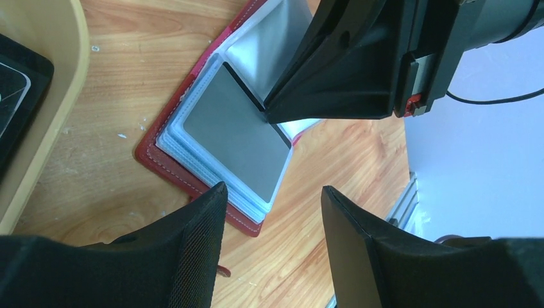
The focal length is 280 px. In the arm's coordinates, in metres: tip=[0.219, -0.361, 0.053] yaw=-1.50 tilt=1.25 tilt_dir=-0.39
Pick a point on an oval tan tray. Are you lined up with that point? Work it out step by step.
Oval tan tray: at (42, 24)
Spot straight below the gripper: (218, 191)
Offset right in the image ≈ -0.100 m
Offset up in the image ≈ 0.053 m
Image right, in the arm's axes = (cos(yaw), sin(yaw)) = (cos(-1.50), sin(-1.50)) = (0.071, -0.997)
Image up, in the arm's axes = (-sin(yaw), cos(yaw)) = (0.997, 0.071)
Move = offset right · image right + offset up · image up = -0.100 · (0.071, -0.997) + 0.053 · (0.997, 0.071) = (0.046, 0.103) m
Target = tip + move = (0.219, -0.361) + (0.046, 0.103) = (0.265, -0.258) m
Length of the move = √(0.046² + 0.103²) = 0.113 m
Lined up (within 0.02 m)? 0.113 ≥ 0.02, so no
